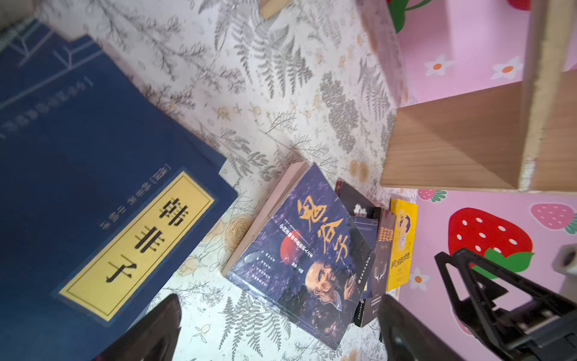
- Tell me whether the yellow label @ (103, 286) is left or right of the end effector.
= left
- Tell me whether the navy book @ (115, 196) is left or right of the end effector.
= left
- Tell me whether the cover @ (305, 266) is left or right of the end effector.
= right
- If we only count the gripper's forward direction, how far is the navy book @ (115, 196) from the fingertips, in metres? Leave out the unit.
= 0.048
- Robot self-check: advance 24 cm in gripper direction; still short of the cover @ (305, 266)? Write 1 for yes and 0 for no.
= 0
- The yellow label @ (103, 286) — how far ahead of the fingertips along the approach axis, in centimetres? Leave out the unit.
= 1.9
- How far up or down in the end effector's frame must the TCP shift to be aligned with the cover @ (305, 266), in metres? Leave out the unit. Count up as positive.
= -0.096
